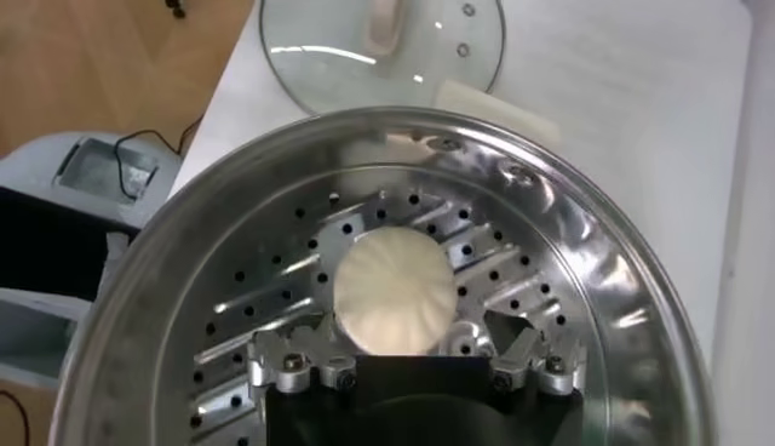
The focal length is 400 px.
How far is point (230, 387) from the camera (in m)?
0.24
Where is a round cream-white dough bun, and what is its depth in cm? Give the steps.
Location: (394, 280)
Edges: (333, 290), (454, 290)
Size in the image = 454 - 333 = 121 px
Actual size: about 7.0 cm
Depth = focal length * actual size / size in the image = 400 * 7.0 / 121 = 23.1 cm
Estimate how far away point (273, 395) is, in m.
0.14
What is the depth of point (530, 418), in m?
0.13
